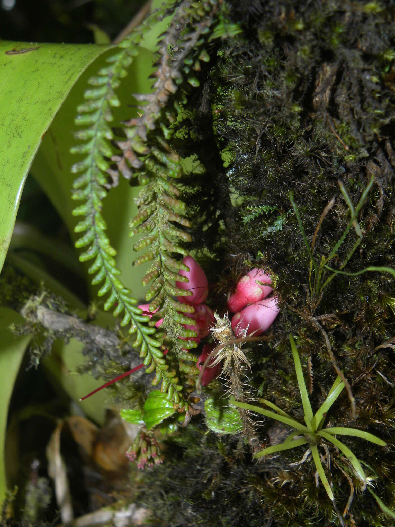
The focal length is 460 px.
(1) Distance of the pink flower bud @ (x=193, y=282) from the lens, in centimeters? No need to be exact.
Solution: The depth is 20 cm.
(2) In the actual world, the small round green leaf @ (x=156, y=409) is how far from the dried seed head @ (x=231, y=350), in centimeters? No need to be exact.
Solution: I'd say 4 cm.
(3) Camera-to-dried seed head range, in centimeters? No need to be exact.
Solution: Its depth is about 18 cm.
